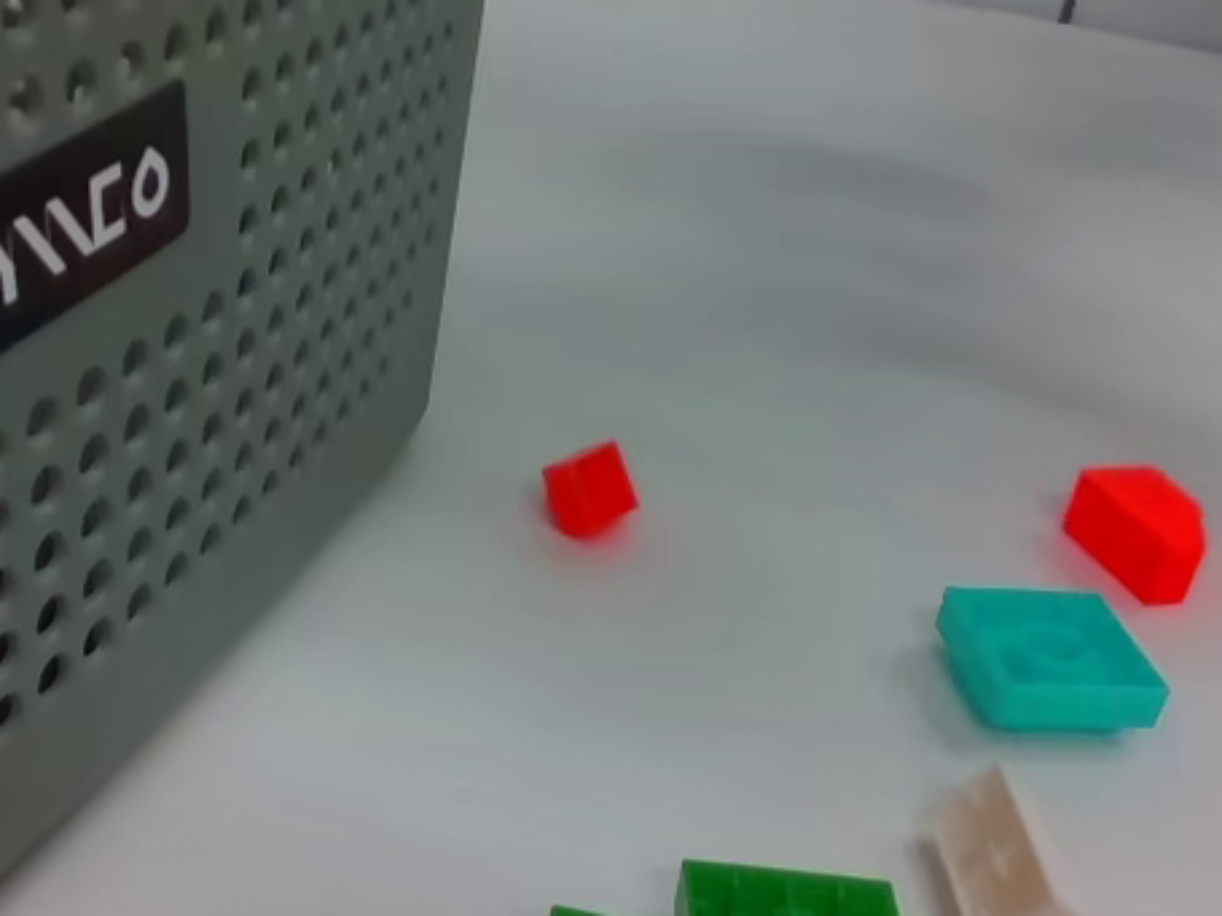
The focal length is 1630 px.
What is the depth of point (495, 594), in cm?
32.7
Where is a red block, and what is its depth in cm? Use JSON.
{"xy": [1134, 517], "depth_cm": 35.1}
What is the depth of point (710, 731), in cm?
29.6
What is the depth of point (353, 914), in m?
0.249
